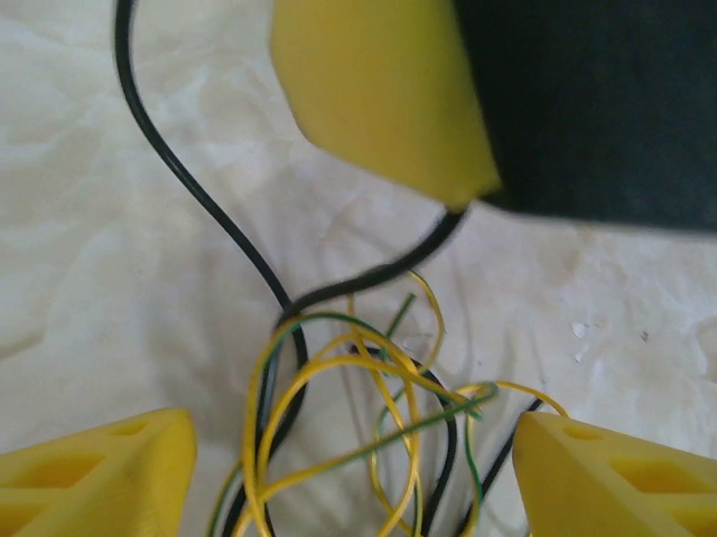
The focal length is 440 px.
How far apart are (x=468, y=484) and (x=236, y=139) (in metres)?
0.134

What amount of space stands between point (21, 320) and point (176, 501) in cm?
5.8

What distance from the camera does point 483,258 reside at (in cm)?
17.3

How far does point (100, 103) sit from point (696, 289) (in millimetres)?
280

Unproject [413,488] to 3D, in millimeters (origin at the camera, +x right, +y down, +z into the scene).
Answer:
(18, 62, 126)

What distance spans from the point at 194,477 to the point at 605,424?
0.499 ft

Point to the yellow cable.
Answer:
(337, 361)

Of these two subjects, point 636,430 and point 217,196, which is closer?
point 217,196

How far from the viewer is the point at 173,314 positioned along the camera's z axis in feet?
0.388

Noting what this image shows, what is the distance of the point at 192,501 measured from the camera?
10.6cm

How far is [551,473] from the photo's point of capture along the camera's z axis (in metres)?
0.079

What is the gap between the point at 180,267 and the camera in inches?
4.85

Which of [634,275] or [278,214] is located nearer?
[278,214]

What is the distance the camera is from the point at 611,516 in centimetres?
6.1

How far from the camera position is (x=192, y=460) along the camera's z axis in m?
0.093

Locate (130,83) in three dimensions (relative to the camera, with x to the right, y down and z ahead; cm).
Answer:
(-6.8, -5.8, 13.5)

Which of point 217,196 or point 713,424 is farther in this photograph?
point 713,424

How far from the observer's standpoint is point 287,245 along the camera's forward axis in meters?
0.139
